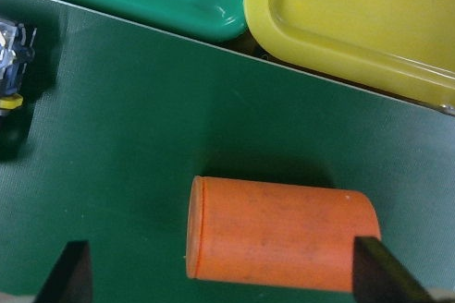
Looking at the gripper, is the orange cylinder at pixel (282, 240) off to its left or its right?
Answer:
Right, judging by the image.
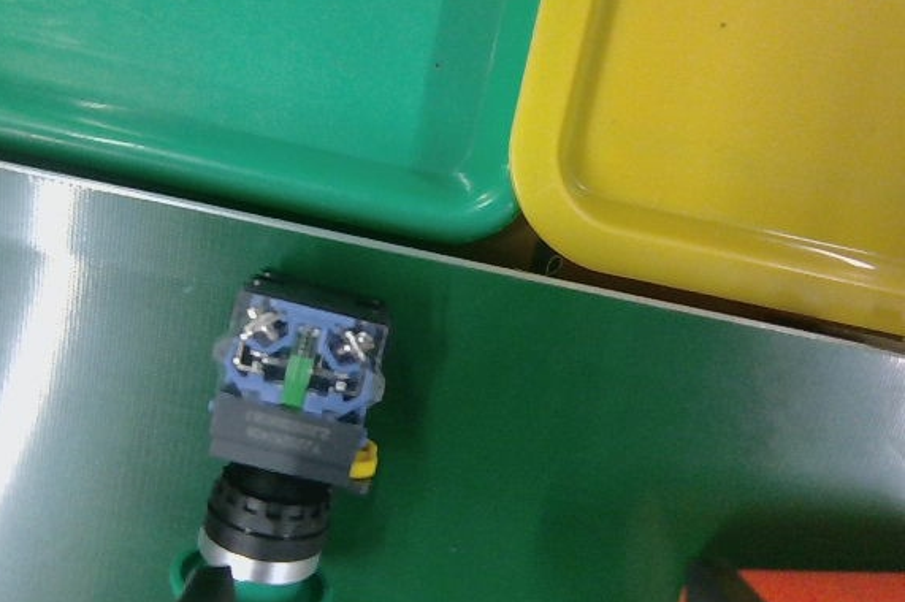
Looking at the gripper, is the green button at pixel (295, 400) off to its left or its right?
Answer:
Left, judging by the image.
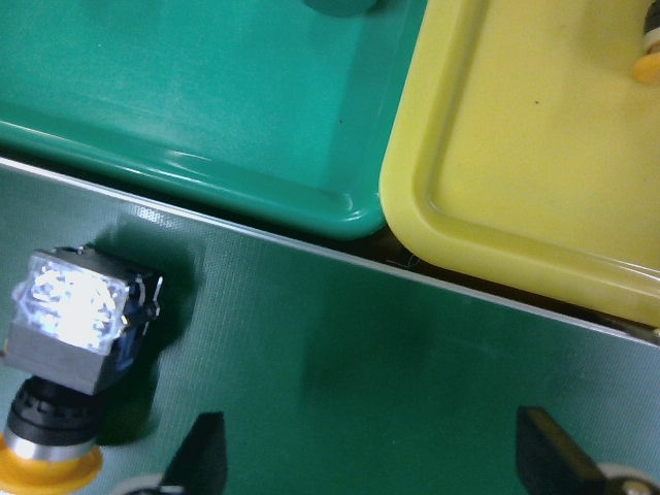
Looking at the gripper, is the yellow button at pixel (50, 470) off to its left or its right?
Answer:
Left, judging by the image.
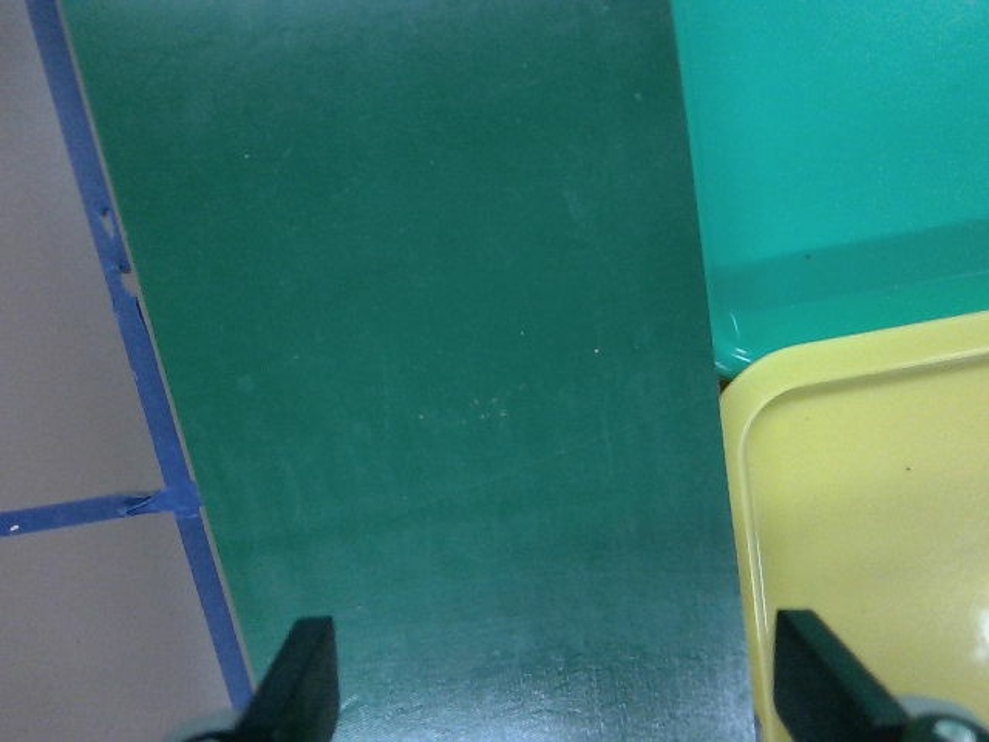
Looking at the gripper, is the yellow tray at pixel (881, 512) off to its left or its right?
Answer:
Right, judging by the image.
